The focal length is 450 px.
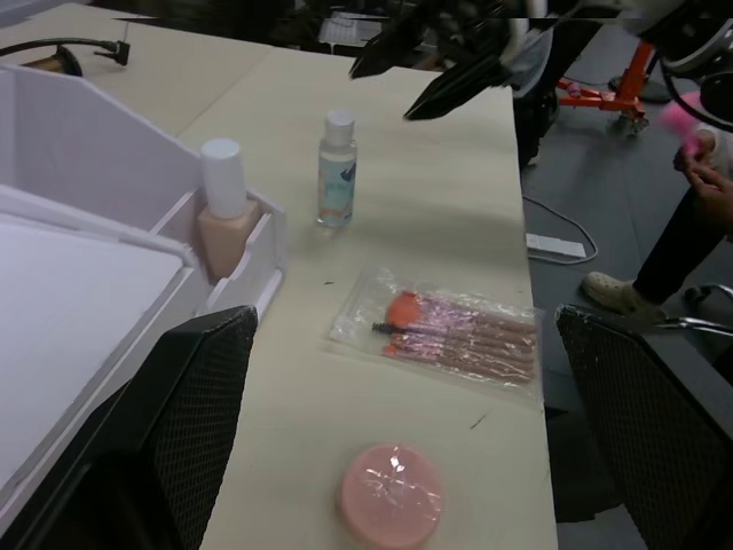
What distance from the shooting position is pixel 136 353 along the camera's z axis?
0.18m

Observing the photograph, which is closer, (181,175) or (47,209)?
(47,209)

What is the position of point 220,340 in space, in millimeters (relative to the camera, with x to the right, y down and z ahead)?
(-26, 12, 80)

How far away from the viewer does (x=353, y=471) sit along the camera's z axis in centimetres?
25.0

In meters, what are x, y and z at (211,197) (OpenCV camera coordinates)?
(-0.098, -0.048, 0.287)

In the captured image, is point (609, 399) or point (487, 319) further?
point (487, 319)

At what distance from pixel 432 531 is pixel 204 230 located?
0.22 m

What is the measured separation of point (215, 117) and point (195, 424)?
0.55 m

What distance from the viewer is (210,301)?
26.1 centimetres

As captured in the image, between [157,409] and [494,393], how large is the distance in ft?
0.89

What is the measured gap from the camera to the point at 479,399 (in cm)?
29.6

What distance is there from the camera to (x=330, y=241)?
1.318 feet

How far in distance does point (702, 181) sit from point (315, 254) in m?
0.81

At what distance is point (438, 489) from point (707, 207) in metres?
0.87

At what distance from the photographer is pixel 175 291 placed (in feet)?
0.66

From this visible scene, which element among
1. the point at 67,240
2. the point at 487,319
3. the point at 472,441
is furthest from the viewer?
the point at 487,319

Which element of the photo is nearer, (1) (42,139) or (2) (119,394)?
(2) (119,394)

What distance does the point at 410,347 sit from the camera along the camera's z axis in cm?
32.3

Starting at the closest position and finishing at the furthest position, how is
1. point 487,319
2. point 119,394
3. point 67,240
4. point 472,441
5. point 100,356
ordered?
point 119,394, point 100,356, point 67,240, point 472,441, point 487,319

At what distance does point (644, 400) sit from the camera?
0.234 feet

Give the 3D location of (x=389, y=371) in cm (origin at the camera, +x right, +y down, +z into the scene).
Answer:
(1.7, 6.7, 30.7)

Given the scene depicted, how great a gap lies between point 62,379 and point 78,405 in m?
0.01

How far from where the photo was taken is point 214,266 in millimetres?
312
